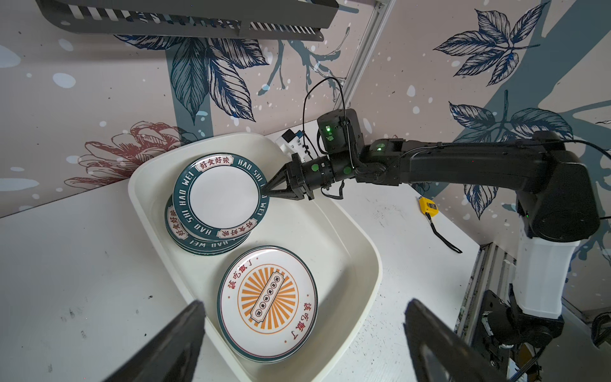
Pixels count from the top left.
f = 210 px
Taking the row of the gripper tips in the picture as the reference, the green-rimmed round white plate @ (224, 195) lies above it.
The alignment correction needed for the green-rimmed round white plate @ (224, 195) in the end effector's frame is 17.0 centimeters to the left and 13.5 centimeters down.
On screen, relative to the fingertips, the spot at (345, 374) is lower.
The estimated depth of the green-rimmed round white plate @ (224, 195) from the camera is 46.1 centimeters.
